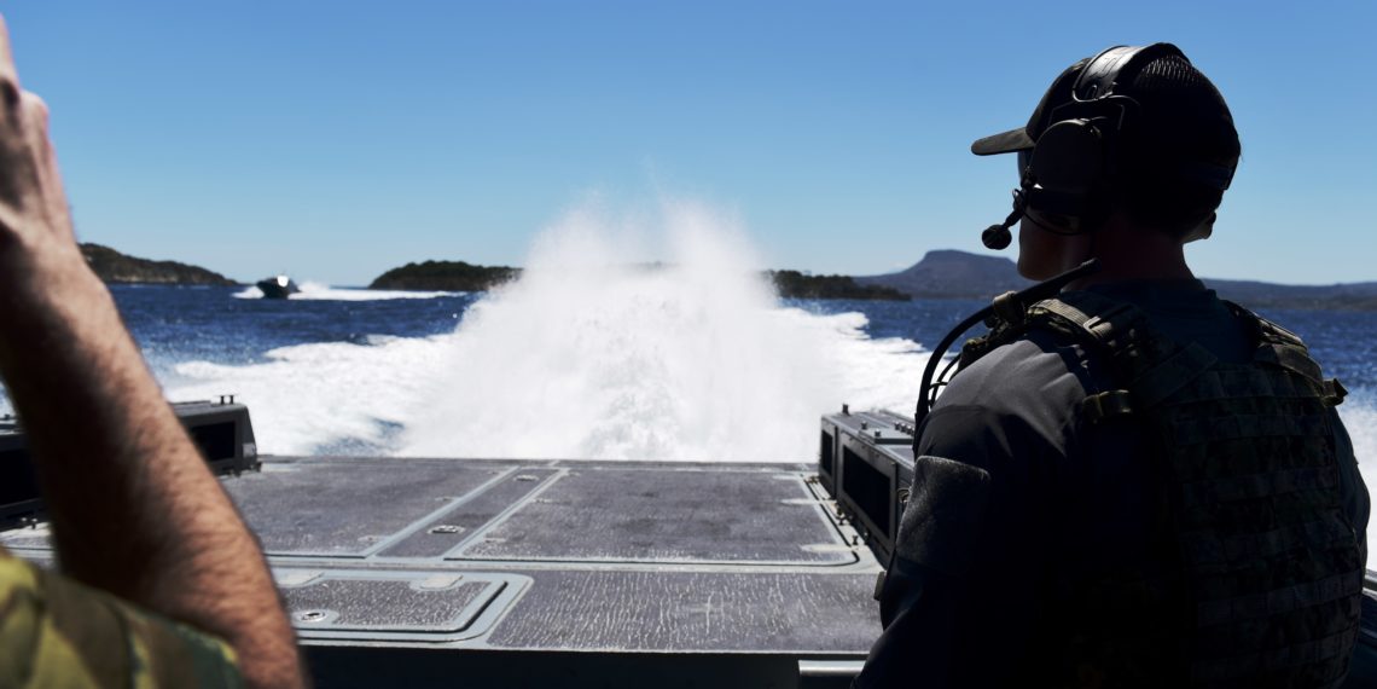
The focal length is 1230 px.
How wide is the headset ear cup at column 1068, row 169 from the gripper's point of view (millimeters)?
71
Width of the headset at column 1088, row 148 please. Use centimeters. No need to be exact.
18
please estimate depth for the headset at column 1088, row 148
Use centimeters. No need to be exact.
112
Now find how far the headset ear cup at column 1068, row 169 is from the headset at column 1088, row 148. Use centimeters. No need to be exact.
3
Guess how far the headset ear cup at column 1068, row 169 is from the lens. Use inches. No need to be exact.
45
